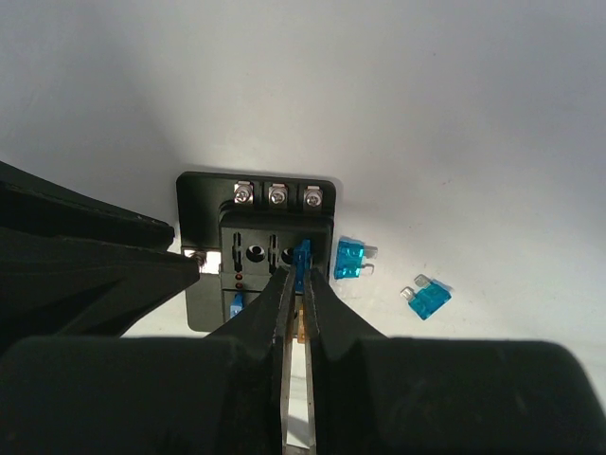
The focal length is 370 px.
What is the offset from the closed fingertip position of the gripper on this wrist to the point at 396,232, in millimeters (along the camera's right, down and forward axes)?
(47, -17, 19)

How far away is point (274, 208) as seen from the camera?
6.26 inches

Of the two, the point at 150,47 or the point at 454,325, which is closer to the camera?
the point at 150,47

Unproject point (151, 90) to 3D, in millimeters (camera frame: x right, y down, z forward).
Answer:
(-61, -56, 148)

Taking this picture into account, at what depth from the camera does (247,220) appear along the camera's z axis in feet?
0.495

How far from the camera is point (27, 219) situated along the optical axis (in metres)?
0.122

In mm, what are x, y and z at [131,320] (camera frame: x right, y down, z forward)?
(-69, 36, 145)

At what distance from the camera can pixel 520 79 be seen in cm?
13.9

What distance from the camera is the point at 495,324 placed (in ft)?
0.614

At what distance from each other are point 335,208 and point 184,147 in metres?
0.069

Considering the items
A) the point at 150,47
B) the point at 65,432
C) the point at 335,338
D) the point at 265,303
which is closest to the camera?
the point at 65,432

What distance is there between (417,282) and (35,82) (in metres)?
0.186

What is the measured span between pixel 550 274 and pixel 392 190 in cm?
8.8

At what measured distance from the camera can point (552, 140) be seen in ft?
0.486

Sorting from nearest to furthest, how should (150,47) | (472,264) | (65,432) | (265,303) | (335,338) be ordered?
(65,432), (335,338), (265,303), (150,47), (472,264)

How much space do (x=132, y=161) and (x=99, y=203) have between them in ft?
0.086

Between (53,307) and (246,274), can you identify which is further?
(246,274)

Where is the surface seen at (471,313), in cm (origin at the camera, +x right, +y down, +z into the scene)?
(8.2, 4.2, 18.5)

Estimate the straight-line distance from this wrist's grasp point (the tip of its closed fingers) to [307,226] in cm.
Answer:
2.1

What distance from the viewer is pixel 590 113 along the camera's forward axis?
0.469ft

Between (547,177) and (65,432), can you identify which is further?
(547,177)

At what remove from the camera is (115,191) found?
0.167m

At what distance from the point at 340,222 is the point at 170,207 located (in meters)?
0.077

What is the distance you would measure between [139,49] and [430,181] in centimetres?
12.7

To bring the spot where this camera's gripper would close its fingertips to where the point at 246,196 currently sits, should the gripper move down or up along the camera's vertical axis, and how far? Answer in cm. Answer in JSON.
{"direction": "up", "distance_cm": 3.2}

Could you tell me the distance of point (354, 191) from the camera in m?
0.161

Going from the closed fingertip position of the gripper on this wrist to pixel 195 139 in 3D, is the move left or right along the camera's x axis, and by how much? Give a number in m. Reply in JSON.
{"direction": "left", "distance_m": 0.040}
